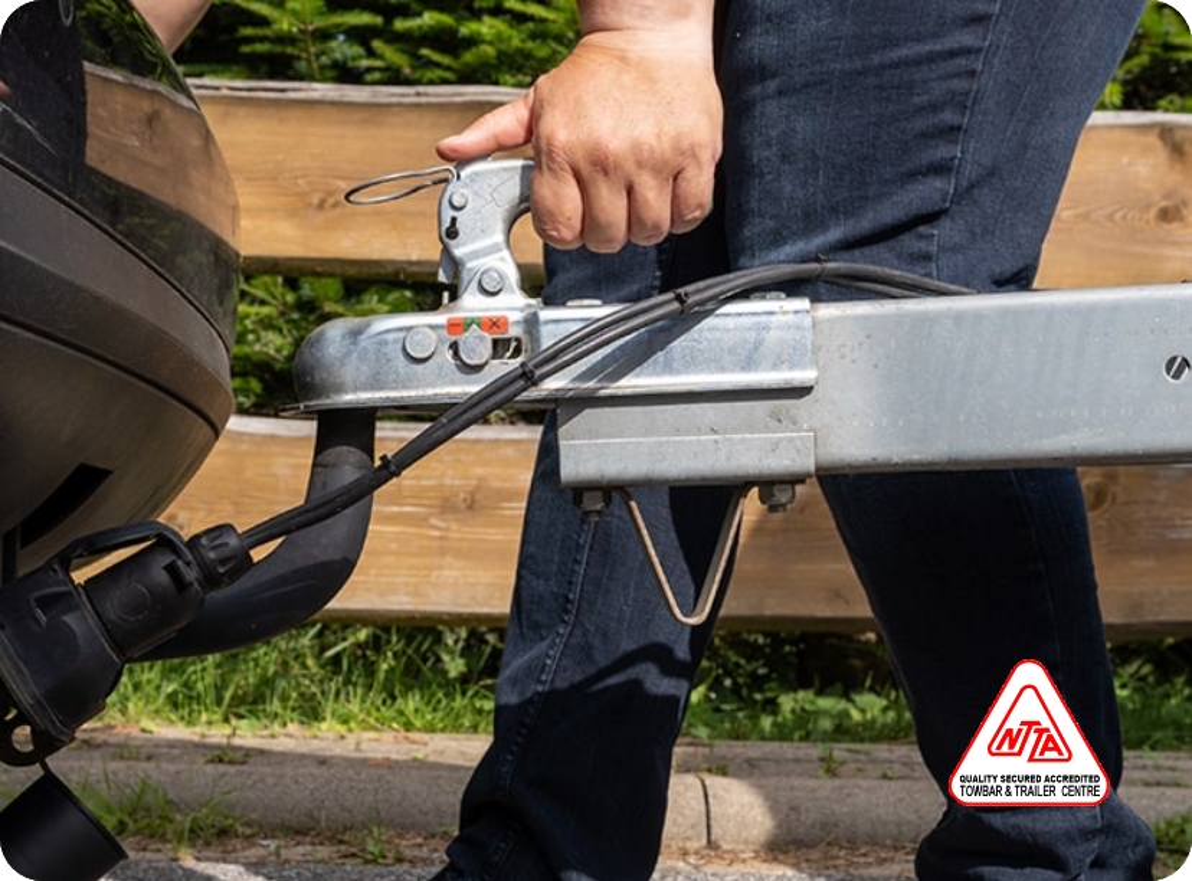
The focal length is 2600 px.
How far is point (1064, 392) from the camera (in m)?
1.50
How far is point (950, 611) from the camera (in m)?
1.74
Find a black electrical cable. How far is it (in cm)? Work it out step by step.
Position in the image: (578, 353)
Edge pixels: (244, 537), (969, 290)
Apparent size = sqrt((969 - 244)**2 + (537 - 290)**2) = 766 px
Real size ~ 45.0 cm
Distance from the camera = focal length * real size / apparent size = 2600 * 45.0 / 766 = 152.7 cm
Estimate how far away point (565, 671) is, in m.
1.89
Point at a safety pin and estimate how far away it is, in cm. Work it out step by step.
Position in the image: (398, 176)
Edge pixels: (344, 197), (455, 172)
Apparent size = sqrt((455 - 344)**2 + (197 - 172)**2) = 114 px
Real size ~ 7.3 cm
Distance from the camera = focal length * real size / apparent size = 2600 * 7.3 / 114 = 166.5 cm
